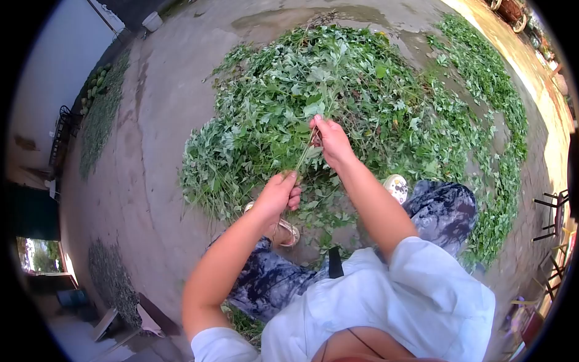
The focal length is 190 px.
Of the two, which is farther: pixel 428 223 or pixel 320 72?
pixel 320 72

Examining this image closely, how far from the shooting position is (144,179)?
1.01 metres

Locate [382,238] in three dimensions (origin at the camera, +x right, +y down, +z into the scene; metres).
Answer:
(0.174, 0.109, 0.314)

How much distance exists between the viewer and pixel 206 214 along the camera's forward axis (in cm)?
86.1

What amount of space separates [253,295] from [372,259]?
0.28 meters

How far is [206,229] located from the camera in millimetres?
878

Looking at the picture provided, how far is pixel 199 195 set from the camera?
31.41 inches

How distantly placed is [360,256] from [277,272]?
20.4cm

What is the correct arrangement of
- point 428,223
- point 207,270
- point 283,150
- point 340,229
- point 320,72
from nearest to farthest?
1. point 207,270
2. point 428,223
3. point 320,72
4. point 283,150
5. point 340,229

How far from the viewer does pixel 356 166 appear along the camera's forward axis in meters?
0.34

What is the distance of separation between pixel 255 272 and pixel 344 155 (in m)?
0.30

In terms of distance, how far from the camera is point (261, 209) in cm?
30.7

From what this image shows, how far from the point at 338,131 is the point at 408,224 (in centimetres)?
22.6

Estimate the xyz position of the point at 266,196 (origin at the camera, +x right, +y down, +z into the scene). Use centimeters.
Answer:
(-3.9, 2.6, 31.9)

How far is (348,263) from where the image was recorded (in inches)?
15.63

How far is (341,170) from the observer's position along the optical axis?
1.174 feet

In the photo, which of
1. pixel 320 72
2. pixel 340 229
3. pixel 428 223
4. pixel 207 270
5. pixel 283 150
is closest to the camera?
pixel 207 270

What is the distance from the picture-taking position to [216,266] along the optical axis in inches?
10.10

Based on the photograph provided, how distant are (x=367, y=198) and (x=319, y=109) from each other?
0.671ft

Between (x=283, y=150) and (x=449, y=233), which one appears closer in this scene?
(x=449, y=233)

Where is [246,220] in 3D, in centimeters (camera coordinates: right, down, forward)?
(-7.0, 6.4, 29.8)

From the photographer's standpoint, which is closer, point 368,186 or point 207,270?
point 207,270

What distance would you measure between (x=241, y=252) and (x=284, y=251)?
531 mm
